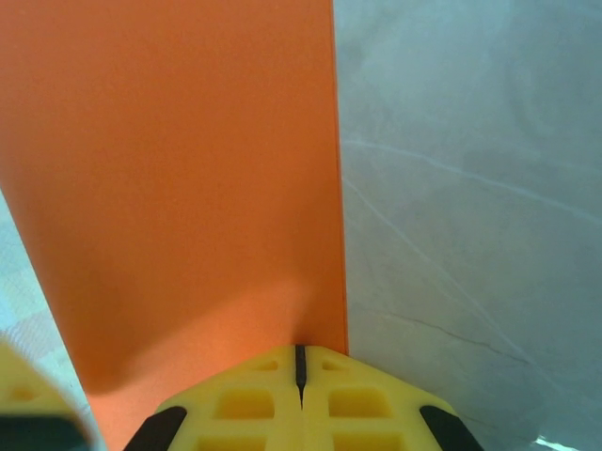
[request] Okay, pixel (x=213, y=107) versus pixel (x=106, y=320): which one's closer to the camera?
[A] pixel (x=213, y=107)
[B] pixel (x=106, y=320)
[reply] [A]
[request] Between pixel (x=536, y=429) and pixel (x=236, y=271), which is nearer the lens?
[A] pixel (x=536, y=429)
[B] pixel (x=236, y=271)
[reply] [A]
[request] distance from camera to pixel (x=285, y=405)?
[A] 14.2 centimetres
[B] 4.3 centimetres
[C] 9.5 centimetres
[D] 6.4 centimetres
[reply] [D]
[request] Give the depth of the paper at (x=187, y=169) relative to the camera.
[A] 5.0 centimetres
[B] 7.9 centimetres
[C] 3.2 centimetres
[D] 12.3 centimetres
[reply] [B]
[request] Where along the depth axis is pixel (x=483, y=192), counting from the camera?
[A] 9.4 centimetres
[B] 5.4 centimetres
[C] 16.4 centimetres
[reply] [B]
[request] Depth of pixel (x=460, y=283) from the viewer?
[A] 6.2 centimetres
[B] 4.0 centimetres
[reply] [A]
